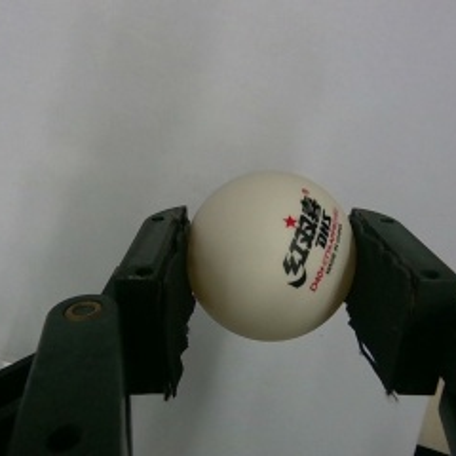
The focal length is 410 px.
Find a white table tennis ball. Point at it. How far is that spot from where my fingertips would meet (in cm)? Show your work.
Where the fingertips would meet: at (265, 255), depth ≈ 11.4 cm
White table tennis ball: at (270, 244), depth ≈ 8.4 cm
Ahead = object depth - fingertip depth = 8.4 - 11.4 = -3.0 cm
Right of the fingertips ≈ -0.1 cm
Down from the fingertips ≈ -0.4 cm
Distance = √(ahead² + right² + down²) = √((-3.0)² + (-0.1)² + (-0.4)²) = 3.0 cm
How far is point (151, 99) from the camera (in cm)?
19.9
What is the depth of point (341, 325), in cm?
19.4
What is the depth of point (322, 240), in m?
0.09
